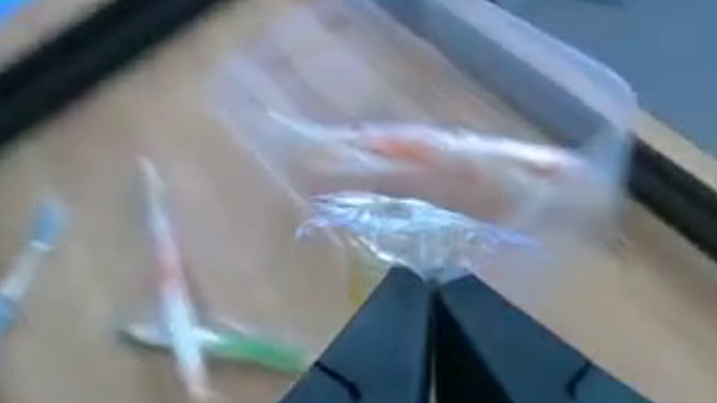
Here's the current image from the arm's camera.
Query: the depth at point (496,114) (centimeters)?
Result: Close to 43.1 centimeters.
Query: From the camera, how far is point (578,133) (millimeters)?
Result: That's 378 millimeters.
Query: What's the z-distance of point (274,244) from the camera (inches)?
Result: Around 17.5 inches.
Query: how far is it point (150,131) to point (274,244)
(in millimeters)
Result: That's roughly 151 millimeters.
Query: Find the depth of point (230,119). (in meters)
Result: 0.518 meters.
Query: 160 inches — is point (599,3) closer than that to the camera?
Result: Yep
